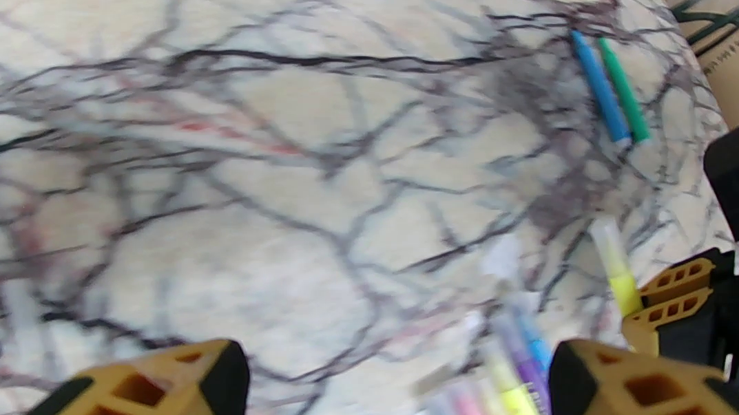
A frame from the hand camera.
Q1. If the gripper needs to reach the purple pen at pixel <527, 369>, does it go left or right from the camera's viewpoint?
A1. right

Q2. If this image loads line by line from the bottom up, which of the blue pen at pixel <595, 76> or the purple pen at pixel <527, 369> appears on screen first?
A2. the purple pen

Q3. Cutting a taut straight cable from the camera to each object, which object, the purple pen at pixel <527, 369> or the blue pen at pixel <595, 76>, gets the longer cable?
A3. the blue pen

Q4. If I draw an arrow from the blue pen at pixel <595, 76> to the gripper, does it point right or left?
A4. left

